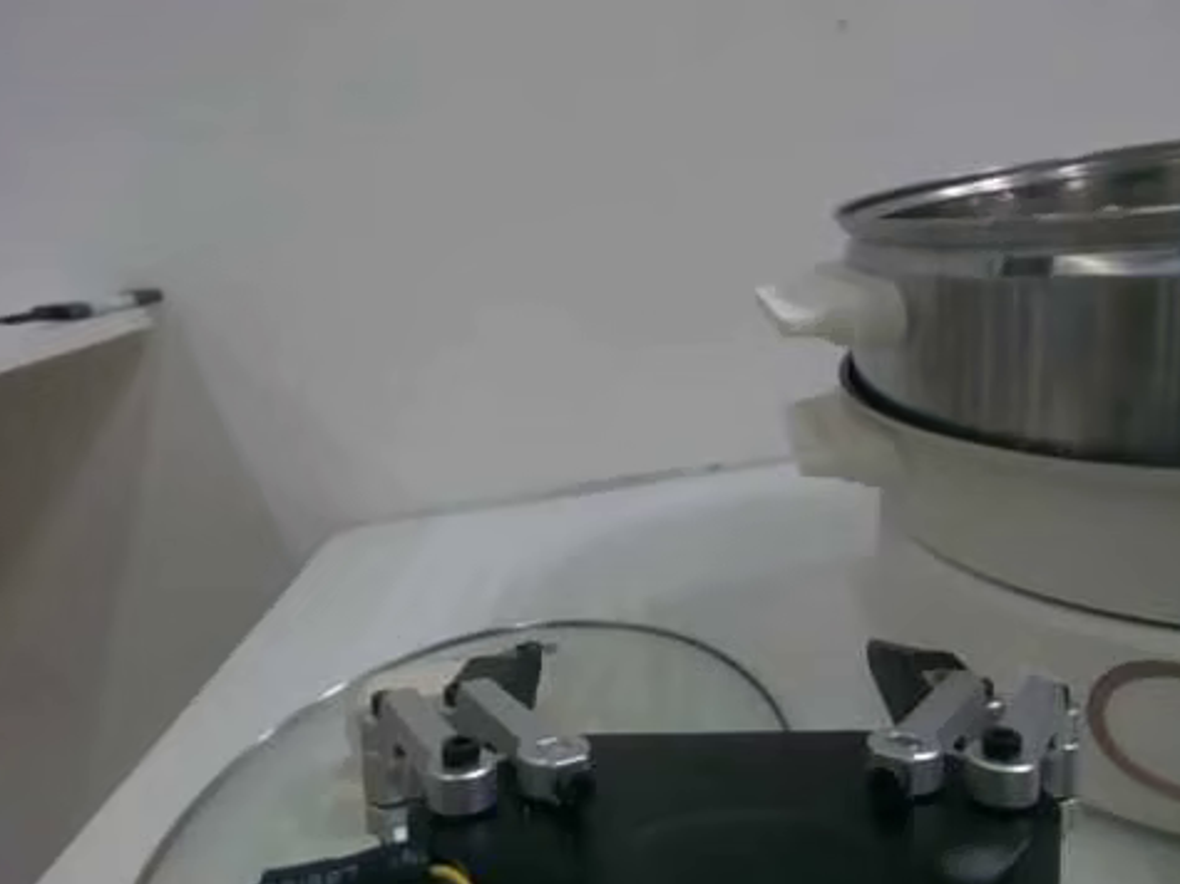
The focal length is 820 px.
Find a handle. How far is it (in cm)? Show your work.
Location: (840, 306)
Endpoints: (761, 305), (903, 305)
Span in pixels = 903 − 761 = 142 px
Actual span ≈ 5.6 cm
Depth = focal length × actual span / span in pixels = 820 × 5.6 / 142 = 32.3 cm
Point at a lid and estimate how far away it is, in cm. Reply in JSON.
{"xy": [632, 676], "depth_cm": 42.7}
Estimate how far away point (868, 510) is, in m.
0.576
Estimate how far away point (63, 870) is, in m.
0.359
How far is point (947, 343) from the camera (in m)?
0.281
